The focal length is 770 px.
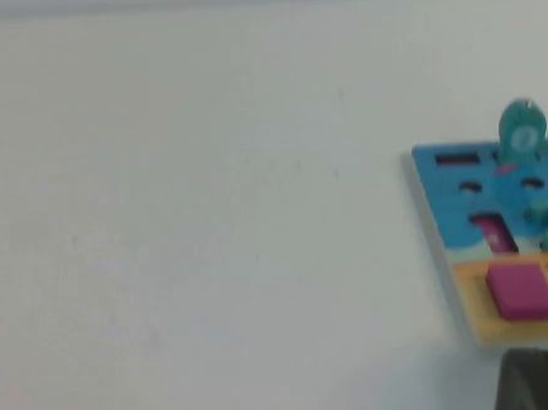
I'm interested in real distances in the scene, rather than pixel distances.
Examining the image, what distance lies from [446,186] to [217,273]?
0.473 feet

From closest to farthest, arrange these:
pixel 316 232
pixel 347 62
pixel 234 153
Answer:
pixel 316 232 < pixel 234 153 < pixel 347 62

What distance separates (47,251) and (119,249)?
3.8 cm

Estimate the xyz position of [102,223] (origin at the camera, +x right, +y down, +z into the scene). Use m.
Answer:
(-0.095, 0.011, 0.427)

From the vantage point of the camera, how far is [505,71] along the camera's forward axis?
584mm

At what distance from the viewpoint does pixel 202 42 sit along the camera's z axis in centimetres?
67.7

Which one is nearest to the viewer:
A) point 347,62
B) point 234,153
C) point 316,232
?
point 316,232

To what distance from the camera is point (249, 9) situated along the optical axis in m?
0.746

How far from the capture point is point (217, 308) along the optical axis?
358 millimetres

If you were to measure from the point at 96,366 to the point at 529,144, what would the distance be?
27.5cm

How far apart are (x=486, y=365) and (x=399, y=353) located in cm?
3.6

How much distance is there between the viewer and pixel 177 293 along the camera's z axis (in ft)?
1.214

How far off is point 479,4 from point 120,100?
0.352m

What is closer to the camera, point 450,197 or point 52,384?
point 52,384

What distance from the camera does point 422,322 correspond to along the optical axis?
1.125ft

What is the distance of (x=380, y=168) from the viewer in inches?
18.36

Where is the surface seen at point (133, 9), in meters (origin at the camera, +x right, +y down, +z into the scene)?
(-0.134, -0.186, 0.745)

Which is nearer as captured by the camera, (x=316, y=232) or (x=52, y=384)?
(x=52, y=384)

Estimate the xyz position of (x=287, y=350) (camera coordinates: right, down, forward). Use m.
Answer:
(0.006, 0.063, 0.331)

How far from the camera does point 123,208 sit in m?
0.441

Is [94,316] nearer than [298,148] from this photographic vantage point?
Yes

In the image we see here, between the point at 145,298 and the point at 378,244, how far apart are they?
0.122 m

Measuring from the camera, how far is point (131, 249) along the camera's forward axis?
0.405 meters
